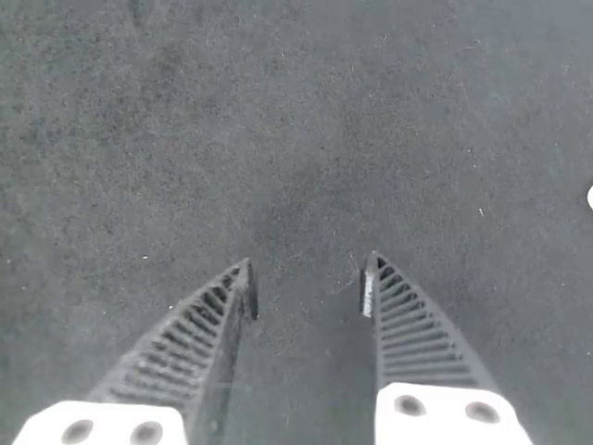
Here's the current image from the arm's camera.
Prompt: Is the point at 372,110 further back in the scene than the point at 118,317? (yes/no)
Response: yes

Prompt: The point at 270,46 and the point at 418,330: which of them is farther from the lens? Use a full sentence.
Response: Out of the point at 270,46 and the point at 418,330, the one further from the camera is the point at 270,46.

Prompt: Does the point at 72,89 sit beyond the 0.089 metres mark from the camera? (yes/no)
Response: yes

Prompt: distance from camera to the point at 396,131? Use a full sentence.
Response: The range from the camera to the point at 396,131 is 0.19 metres.

